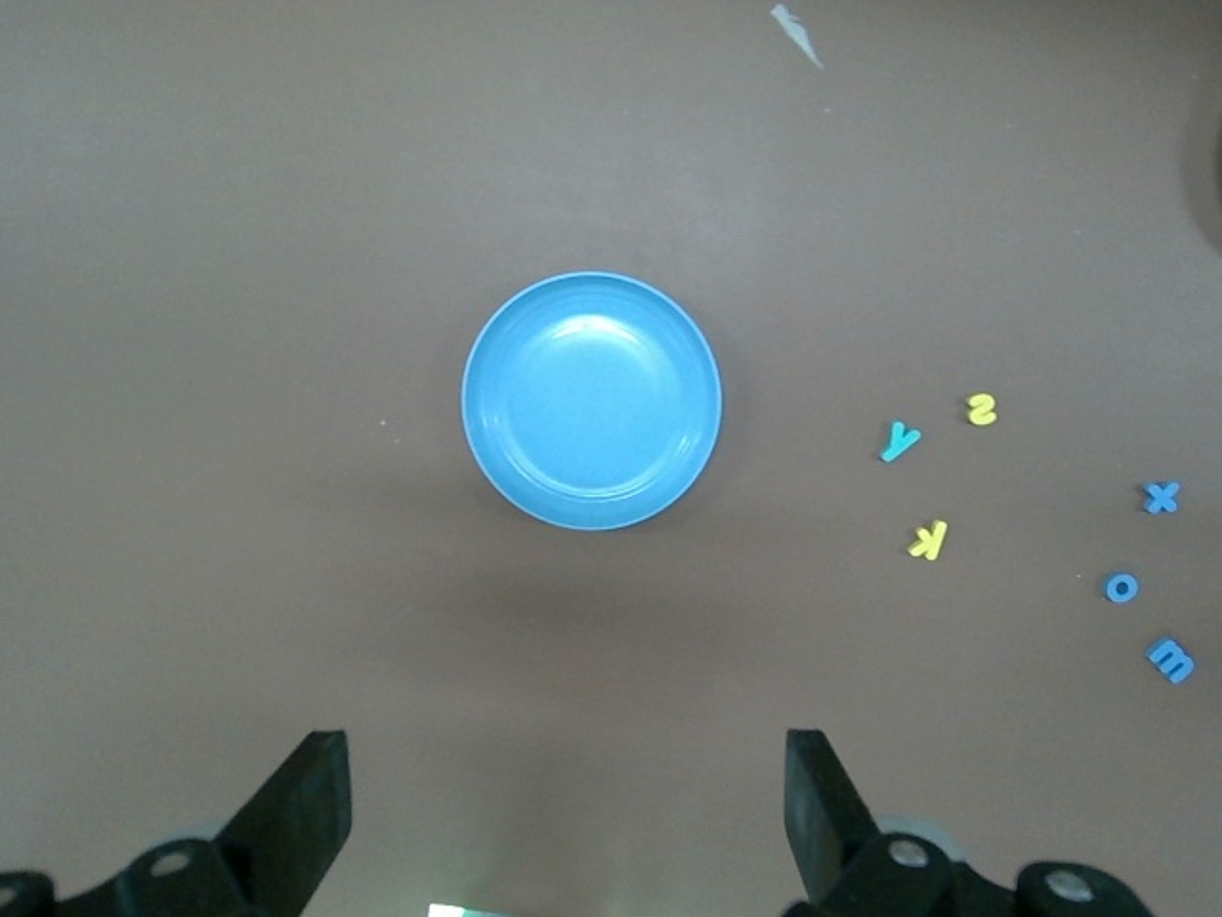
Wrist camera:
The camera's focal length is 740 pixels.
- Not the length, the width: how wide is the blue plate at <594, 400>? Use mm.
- About 199 millimeters, judging by the image.
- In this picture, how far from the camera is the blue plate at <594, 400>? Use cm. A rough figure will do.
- Looks like 58 centimeters.
